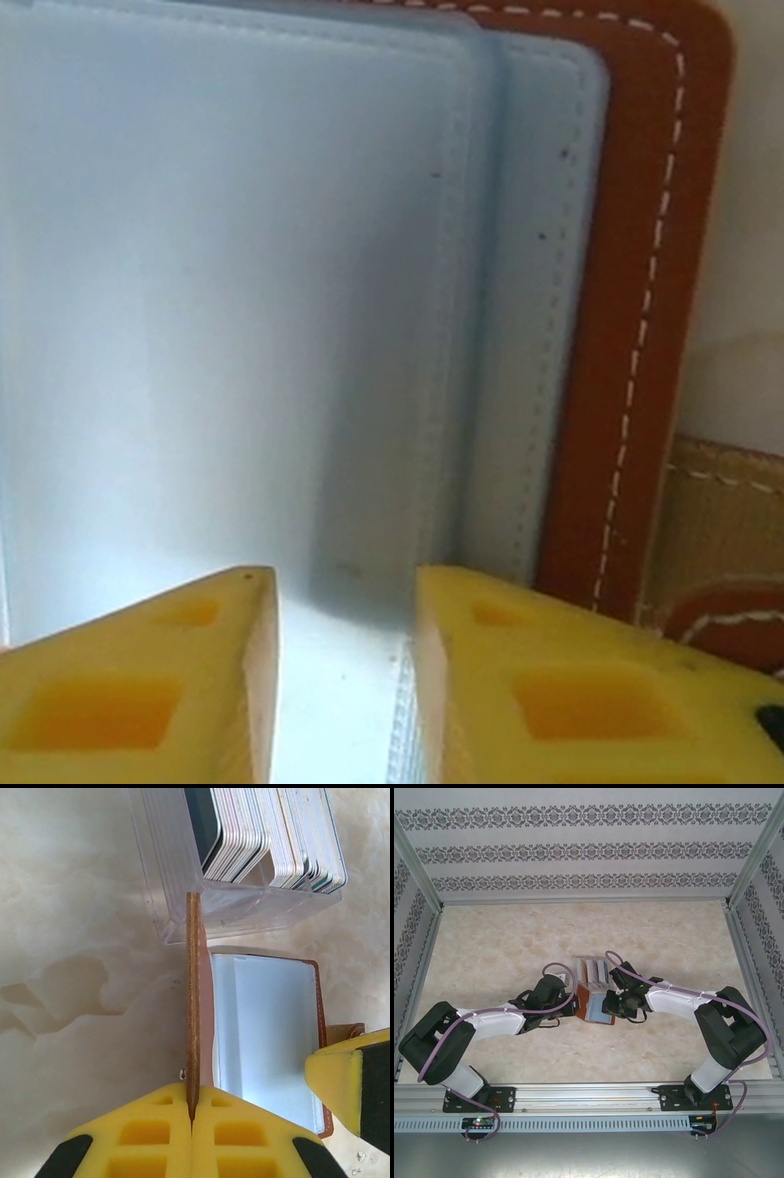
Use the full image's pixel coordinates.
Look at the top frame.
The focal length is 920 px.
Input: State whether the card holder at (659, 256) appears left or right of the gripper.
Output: Right
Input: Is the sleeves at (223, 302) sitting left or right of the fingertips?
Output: Left
